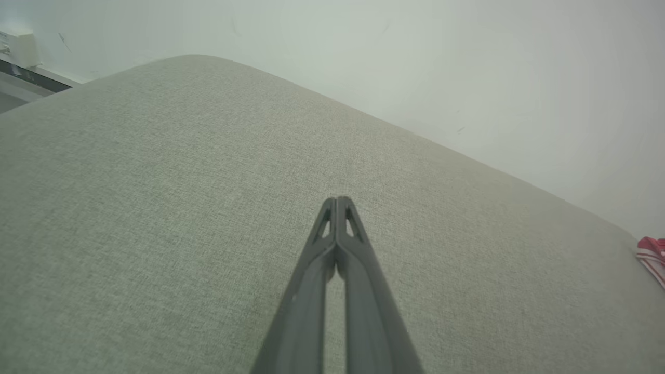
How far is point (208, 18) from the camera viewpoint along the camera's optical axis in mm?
530

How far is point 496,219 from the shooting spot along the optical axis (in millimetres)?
298

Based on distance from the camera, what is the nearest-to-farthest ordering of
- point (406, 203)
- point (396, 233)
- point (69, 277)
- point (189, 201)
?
point (69, 277) → point (189, 201) → point (396, 233) → point (406, 203)

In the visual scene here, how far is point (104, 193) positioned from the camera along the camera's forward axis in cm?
17.2

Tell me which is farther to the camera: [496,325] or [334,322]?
[496,325]

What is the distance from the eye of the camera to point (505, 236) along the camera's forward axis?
28.0cm

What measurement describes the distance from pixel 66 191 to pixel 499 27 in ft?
2.253

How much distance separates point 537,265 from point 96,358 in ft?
1.225

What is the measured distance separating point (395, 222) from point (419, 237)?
0.083ft

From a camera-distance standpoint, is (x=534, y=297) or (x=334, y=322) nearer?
(x=334, y=322)

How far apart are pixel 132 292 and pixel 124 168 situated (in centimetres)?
10.4

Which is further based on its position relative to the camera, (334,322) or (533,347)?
(533,347)

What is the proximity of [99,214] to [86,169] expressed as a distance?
0.047 m

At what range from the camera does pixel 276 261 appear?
0.583 feet

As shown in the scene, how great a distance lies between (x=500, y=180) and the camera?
0.410 m

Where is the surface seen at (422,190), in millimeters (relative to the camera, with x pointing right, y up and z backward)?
(102, 7, -287)

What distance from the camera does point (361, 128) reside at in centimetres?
36.7

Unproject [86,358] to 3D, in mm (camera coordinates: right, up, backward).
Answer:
(-124, -81, -116)

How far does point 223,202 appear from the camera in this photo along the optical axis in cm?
19.5

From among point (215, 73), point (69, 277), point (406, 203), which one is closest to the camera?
point (69, 277)

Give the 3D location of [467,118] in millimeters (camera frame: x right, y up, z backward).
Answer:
(318, 186, -586)

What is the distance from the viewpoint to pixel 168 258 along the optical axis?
6.21 inches

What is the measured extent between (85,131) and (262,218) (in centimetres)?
17.5
